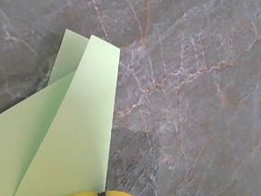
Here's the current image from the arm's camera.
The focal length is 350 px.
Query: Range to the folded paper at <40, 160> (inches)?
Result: 3.0 in
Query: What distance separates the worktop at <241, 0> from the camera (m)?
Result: 0.134 m
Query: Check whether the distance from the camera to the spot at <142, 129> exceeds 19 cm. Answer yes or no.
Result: no
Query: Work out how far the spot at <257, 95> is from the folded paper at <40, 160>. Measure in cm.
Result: 11.4 cm
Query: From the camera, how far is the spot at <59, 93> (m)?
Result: 0.077 m
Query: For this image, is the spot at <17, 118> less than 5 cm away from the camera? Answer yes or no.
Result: no
